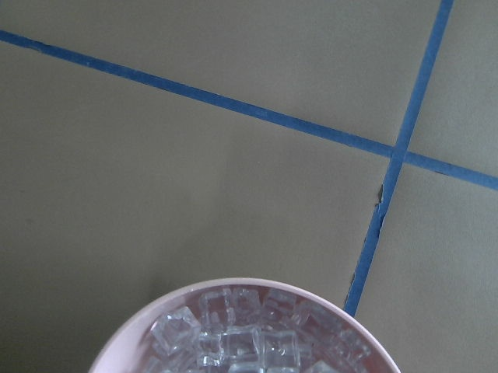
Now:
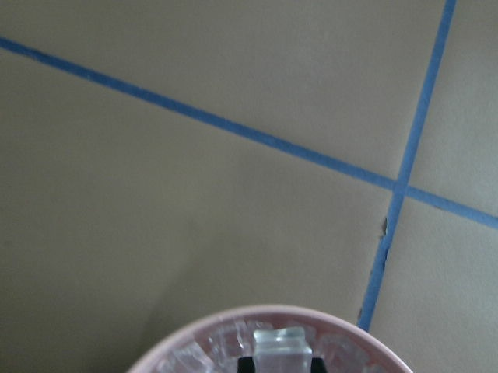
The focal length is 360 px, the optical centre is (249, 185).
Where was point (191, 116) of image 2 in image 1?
[186, 94]
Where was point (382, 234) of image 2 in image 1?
[377, 202]
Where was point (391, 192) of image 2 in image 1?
[389, 159]
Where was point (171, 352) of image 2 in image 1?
[164, 314]
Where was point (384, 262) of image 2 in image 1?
[379, 229]
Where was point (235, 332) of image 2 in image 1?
[223, 297]
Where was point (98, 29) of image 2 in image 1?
[95, 14]
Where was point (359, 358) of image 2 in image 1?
[334, 324]
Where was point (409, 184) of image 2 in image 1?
[409, 150]
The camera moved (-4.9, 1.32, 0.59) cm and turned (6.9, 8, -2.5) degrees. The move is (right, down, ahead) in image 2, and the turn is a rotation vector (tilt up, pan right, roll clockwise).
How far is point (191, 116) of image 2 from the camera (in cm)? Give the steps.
Match in image 1: (186, 94)
Lens distortion: small
With the camera's turn undone = (186, 94) rotated by (-6.9, -8, 2.5) degrees = (138, 133)
Shift in x = 138 - 191 = -53 px
Pixels from centre = 138 - 249 = -111 px
Depth = (focal length × move right - pixels from centre × move ahead) / shift = (360 × (-4.9) - (-111) × 0.59) / (-53) = (-1764 - (-65.49)) / (-53) = -1698.51 / (-53) = 32.0 cm
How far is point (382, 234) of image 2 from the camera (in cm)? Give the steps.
Match in image 1: (377, 202)
Lens distortion: small
With the camera's turn undone = (377, 202) rotated by (-6.9, -8, 2.5) degrees = (322, 249)
Shift in x = 322 - 382 = -60 px
Pixels from centre = 322 - 249 = 73 px
Depth = (focal length × move right - pixels from centre × move ahead) / shift = (360 × (-4.9) - 73 × 0.59) / (-60) = (-1764 - 43.07) / (-60) = -1807.07 / (-60) = 30.1 cm
